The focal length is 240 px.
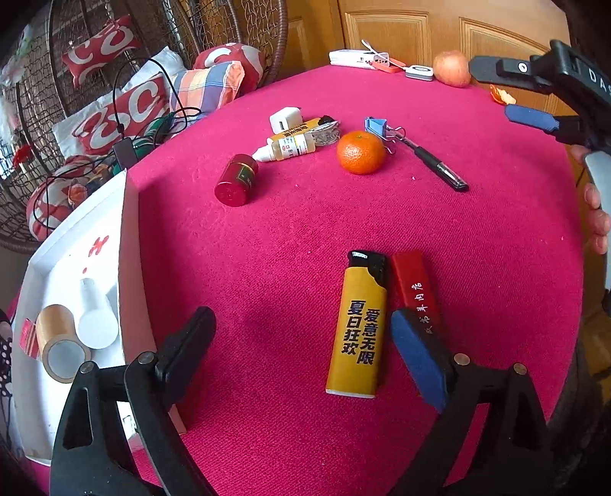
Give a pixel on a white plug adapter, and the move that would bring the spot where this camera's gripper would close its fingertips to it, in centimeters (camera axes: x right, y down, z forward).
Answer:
(285, 119), offset (-1.9, -18.0, 10.2)

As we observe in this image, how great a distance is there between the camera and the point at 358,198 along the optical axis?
170mm

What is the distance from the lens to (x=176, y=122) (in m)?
0.50

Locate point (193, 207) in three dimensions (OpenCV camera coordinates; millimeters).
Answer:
(-104, -41, 204)

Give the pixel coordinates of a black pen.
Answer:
(439, 164)

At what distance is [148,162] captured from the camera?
0.31m

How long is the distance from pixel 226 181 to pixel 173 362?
0.14m

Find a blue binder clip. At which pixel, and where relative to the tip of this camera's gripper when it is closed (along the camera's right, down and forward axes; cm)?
[376,128], offset (6.6, -14.3, 5.2)

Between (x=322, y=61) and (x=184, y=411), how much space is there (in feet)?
2.64

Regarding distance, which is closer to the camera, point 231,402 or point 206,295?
point 231,402

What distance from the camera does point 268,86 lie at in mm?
418

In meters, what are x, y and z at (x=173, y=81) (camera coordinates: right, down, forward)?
(-0.394, -0.515, 0.501)

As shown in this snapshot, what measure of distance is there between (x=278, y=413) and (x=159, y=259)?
0.499 ft

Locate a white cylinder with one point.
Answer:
(96, 317)

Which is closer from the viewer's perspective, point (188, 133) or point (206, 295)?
point (206, 295)

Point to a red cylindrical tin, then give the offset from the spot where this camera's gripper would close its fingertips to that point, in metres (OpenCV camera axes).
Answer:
[235,179], offset (-0.052, -0.089, 0.042)

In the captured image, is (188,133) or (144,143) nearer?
(188,133)

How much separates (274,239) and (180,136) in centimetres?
33.3

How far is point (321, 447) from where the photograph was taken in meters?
0.08

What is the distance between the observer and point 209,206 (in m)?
0.20

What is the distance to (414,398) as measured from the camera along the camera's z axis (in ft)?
0.29

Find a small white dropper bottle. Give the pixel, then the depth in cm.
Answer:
(286, 149), 20.8 cm

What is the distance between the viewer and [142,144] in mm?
391
